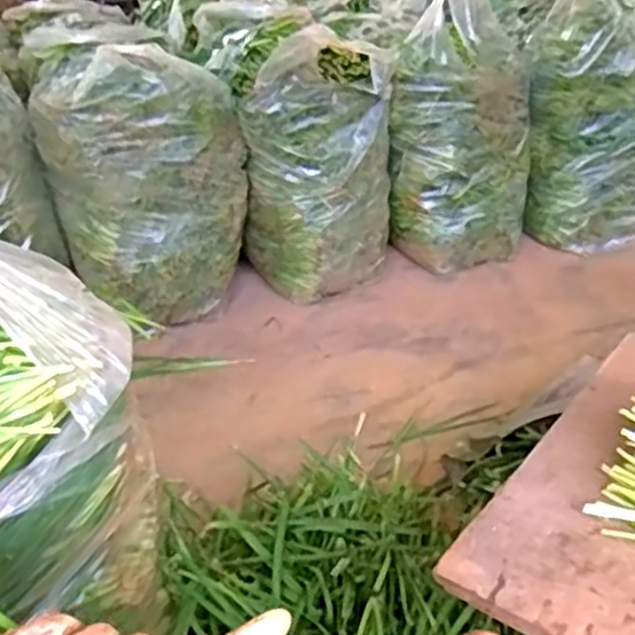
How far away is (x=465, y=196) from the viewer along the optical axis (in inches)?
62.98

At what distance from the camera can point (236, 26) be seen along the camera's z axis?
161.7 centimetres

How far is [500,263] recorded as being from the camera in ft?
5.559

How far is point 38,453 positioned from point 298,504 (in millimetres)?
388

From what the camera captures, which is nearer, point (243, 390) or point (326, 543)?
point (326, 543)

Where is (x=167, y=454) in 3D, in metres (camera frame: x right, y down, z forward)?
(-0.227, 0.208, 1.167)

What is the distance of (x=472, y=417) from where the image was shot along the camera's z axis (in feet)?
4.163

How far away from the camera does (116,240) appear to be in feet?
4.598

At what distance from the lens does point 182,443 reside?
1190mm

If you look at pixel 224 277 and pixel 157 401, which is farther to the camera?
pixel 224 277

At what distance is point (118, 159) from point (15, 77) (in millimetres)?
616

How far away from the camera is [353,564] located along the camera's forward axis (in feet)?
2.508

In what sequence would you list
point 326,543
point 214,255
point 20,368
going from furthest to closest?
point 214,255 → point 326,543 → point 20,368

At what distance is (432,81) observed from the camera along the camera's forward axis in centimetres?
149.8

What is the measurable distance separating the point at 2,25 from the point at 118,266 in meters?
1.061

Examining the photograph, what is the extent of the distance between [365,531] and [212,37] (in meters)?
1.168

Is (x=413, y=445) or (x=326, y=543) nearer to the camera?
(x=326, y=543)

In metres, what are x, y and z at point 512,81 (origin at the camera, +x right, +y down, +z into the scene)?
(0.402, -0.484, 1.582)

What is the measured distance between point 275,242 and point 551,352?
573 mm

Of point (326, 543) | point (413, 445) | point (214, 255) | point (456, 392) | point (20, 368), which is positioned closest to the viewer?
point (20, 368)

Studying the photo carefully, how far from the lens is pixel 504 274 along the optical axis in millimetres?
1682

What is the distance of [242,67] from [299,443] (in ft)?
2.338

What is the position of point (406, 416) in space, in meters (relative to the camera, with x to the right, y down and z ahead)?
(0.146, 0.163, 1.264)
